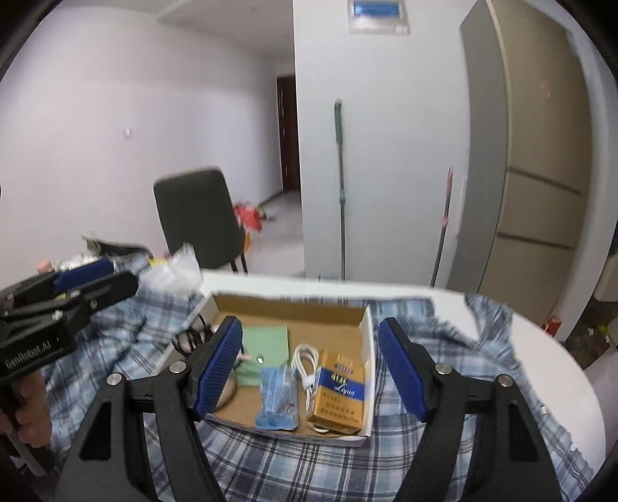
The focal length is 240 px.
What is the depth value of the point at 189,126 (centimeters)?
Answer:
about 179.3 centimeters
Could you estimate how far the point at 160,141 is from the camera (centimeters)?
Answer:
about 151.8 centimeters
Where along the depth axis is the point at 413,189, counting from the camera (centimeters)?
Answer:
about 114.1 centimeters
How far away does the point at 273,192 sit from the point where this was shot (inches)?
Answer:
about 148.5 inches
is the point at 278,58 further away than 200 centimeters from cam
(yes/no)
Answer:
yes
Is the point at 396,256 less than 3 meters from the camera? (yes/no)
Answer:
yes
